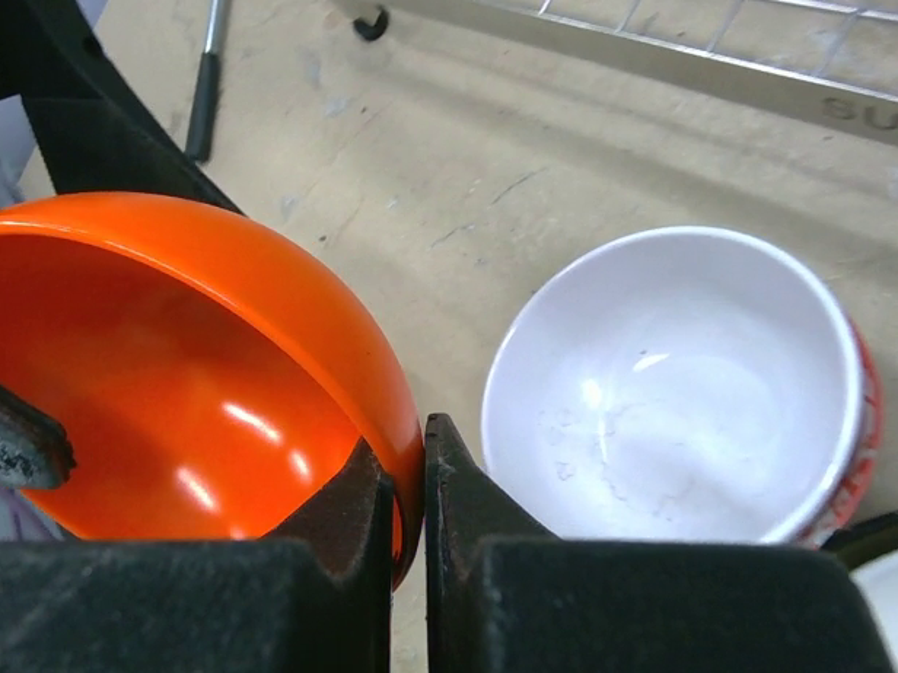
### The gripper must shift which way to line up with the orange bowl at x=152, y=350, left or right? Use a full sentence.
The orange bowl at x=152, y=350 is positioned to the gripper's left.

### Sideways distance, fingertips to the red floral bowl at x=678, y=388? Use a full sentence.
The sideways correction needed to align the end effector with the red floral bowl at x=678, y=388 is 9.5 cm right.

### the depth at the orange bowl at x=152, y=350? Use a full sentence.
In this image, the depth of the orange bowl at x=152, y=350 is roughly 15.6 cm.

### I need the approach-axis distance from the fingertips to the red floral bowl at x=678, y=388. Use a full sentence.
The gripper's remaining advance to be level with the red floral bowl at x=678, y=388 is 5.1 cm.

